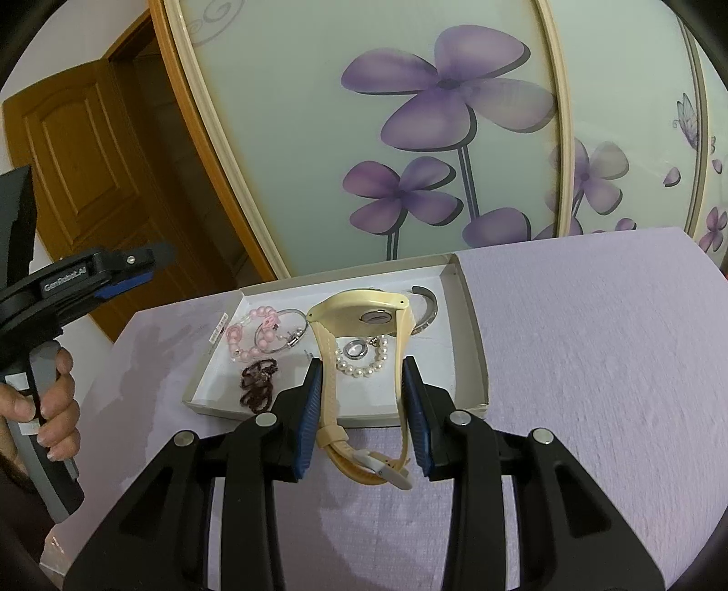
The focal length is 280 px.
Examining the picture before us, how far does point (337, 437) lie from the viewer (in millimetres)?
103

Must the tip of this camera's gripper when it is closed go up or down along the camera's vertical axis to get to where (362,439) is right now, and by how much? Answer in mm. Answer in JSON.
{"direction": "down", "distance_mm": 79}

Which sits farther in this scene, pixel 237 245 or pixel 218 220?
pixel 237 245

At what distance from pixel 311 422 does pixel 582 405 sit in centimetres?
21.2

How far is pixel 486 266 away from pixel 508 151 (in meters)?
0.41

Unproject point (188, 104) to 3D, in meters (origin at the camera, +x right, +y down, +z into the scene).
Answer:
(-0.427, -0.465, 0.464)

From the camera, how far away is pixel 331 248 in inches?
30.04

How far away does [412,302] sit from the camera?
11.93 inches

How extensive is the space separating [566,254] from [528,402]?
8.56 inches

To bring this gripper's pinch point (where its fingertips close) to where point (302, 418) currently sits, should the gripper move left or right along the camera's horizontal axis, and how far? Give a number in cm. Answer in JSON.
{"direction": "left", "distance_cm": 2.0}

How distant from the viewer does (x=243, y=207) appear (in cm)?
66.9

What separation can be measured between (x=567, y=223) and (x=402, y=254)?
1.597ft

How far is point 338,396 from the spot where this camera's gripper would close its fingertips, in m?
0.13

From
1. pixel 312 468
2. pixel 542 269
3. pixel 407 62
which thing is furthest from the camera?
pixel 407 62

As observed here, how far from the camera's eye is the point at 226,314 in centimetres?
34.4

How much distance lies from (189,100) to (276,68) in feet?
0.78

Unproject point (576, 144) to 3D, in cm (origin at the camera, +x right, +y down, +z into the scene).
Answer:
(55.4, -39.2, 49.0)

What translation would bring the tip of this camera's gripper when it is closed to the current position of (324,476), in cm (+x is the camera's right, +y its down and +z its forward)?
(-3.2, 10.5, 5.6)

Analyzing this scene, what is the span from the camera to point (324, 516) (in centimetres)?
15.9

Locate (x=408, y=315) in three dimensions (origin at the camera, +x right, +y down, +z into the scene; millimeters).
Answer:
(20, 9, 122)

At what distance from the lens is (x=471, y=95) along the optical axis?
17.97 inches

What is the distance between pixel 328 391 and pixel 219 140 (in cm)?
69.6

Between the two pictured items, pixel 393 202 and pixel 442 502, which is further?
pixel 393 202

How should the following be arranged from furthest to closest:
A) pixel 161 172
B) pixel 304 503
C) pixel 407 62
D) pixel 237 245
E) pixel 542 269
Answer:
pixel 237 245, pixel 161 172, pixel 407 62, pixel 542 269, pixel 304 503

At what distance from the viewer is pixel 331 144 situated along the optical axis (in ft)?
1.87

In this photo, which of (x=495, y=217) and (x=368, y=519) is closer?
(x=368, y=519)

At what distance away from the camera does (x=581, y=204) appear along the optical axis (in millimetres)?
602
